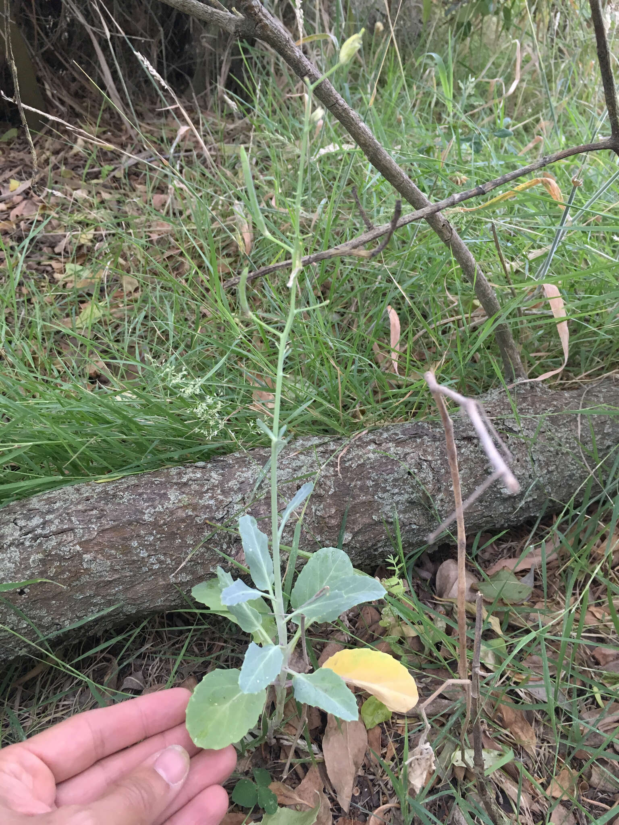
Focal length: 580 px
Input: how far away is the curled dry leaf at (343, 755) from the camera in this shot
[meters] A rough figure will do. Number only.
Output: 0.38
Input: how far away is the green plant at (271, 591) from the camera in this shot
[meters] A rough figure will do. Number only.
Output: 0.34
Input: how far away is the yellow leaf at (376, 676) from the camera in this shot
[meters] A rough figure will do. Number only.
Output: 0.34
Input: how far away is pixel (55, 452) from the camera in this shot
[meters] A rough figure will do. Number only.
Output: 0.49
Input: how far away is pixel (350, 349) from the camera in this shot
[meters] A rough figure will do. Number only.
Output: 0.54
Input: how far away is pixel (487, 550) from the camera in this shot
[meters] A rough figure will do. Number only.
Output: 0.49
